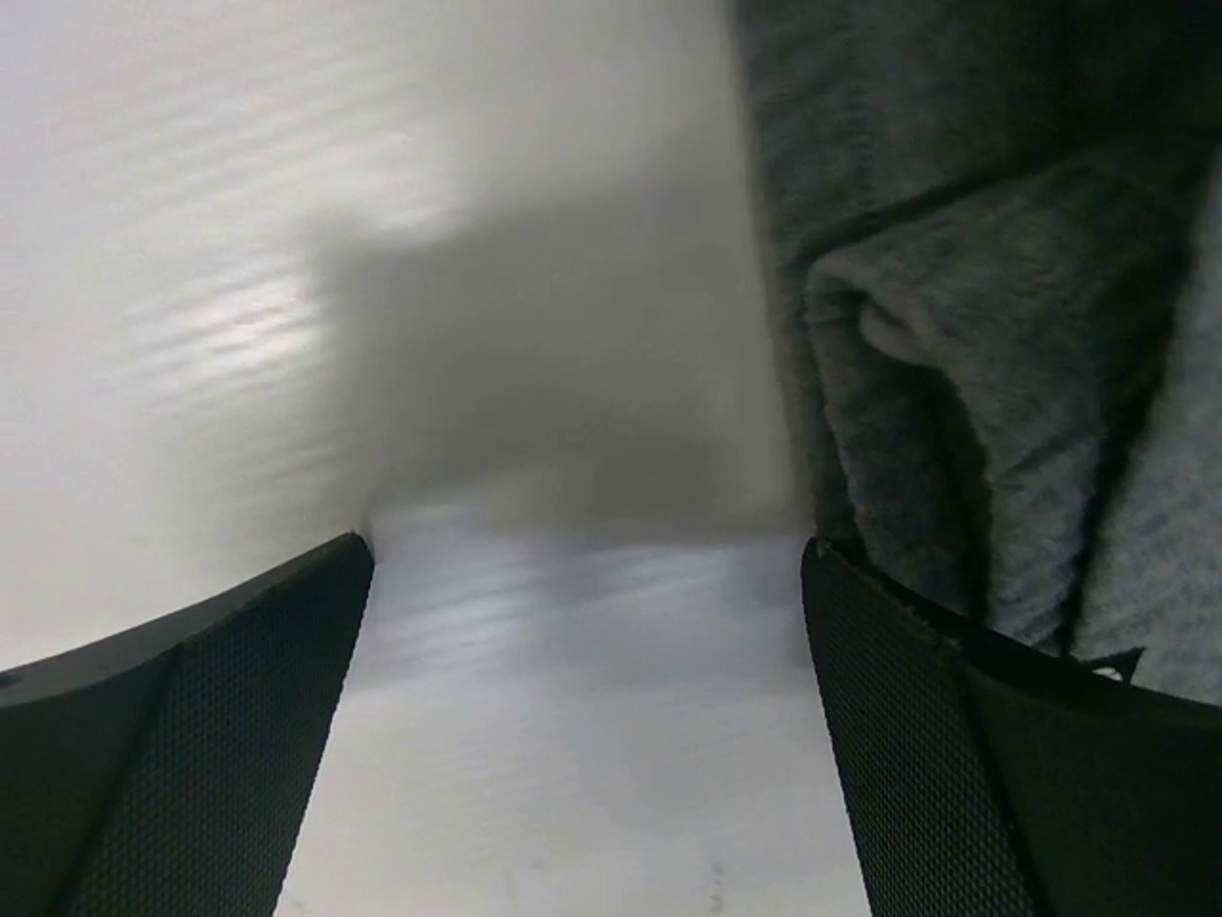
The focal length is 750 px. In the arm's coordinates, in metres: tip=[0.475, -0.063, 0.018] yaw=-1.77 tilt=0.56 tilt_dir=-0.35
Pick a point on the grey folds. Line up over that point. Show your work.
Grey folds: pixel (974, 383)
Going straight down, the gripper lands at: (579, 539)
Offset right in the picture ≈ 0.062 m
Offset up in the picture ≈ 0.039 m
Picture right, in the arm's axes = (cos(yaw), sin(yaw)) = (cos(-1.77), sin(-1.77)) = (-0.198, -0.980)
Picture up, in the arm's axes = (-sin(yaw), cos(yaw)) = (0.980, -0.198)
Move = offset right × picture right + offset up × picture up = 0.062 × (-0.198, -0.980) + 0.039 × (0.980, -0.198) = (0.026, -0.068) m
Target = tip + move = (0.475, -0.063) + (0.026, -0.068) = (0.501, -0.131) m
Distance to move = √(0.026² + (-0.068)²) = 0.073 m
Lined up already (within 0.02 m)? 0.073 ≥ 0.02, so no
